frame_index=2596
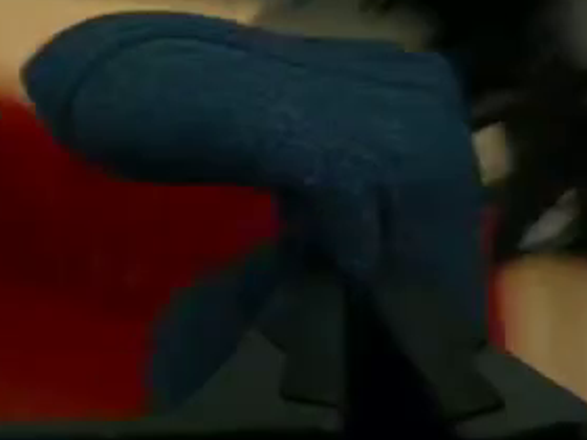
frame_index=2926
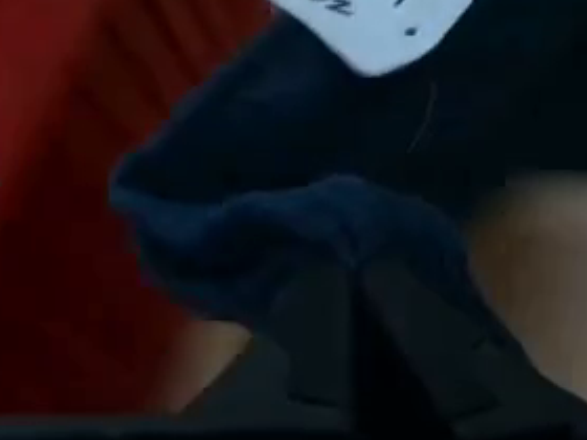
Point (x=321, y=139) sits 0.170 m from the camera.
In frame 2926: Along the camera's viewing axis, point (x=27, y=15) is 0.268 m out.
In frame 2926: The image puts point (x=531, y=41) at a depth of 0.175 m.
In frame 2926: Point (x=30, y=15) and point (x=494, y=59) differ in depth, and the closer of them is point (x=494, y=59).
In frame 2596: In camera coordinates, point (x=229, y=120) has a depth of 0.116 m.
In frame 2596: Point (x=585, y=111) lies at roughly 0.253 m from the camera.
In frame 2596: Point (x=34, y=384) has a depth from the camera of 0.503 m.
